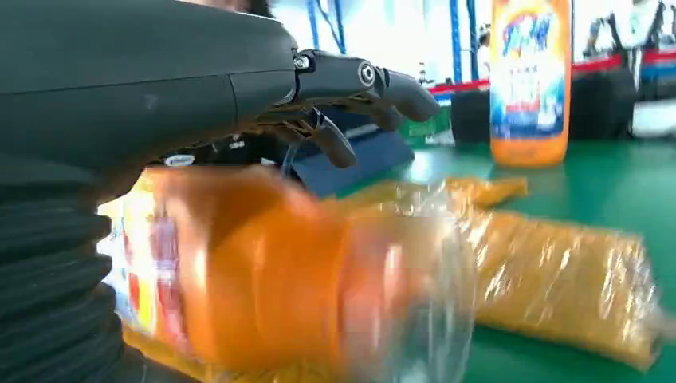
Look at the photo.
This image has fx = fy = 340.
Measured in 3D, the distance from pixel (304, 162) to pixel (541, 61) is 0.302 meters.
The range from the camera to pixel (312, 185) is 0.421 meters.
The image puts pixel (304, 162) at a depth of 0.429 meters.
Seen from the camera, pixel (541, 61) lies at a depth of 0.388 meters.
